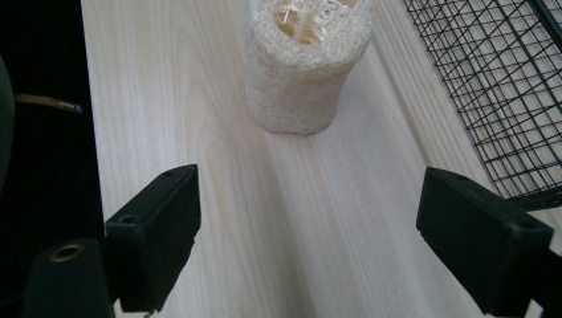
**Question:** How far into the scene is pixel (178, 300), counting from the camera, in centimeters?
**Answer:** Estimated at 16.0 cm.

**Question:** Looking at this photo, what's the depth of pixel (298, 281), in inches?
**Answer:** Looks like 6.6 in.

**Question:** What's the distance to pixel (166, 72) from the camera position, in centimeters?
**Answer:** Around 20.1 cm.

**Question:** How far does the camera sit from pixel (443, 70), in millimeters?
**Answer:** Estimated at 216 mm.

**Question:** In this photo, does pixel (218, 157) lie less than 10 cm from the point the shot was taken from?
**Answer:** Nope

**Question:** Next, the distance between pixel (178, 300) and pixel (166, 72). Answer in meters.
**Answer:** Close to 0.148 m.

